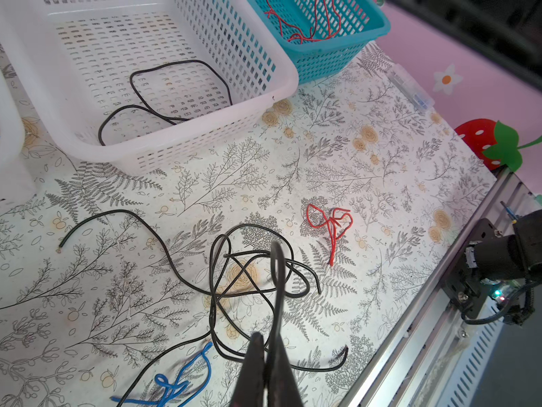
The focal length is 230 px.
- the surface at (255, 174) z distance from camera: 34.6 cm.
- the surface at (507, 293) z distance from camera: 40.0 cm.
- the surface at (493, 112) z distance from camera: 54.4 cm.
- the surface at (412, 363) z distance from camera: 30.9 cm.
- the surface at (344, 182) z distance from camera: 39.3 cm.
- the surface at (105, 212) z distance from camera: 26.4 cm.
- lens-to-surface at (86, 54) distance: 33.0 cm.
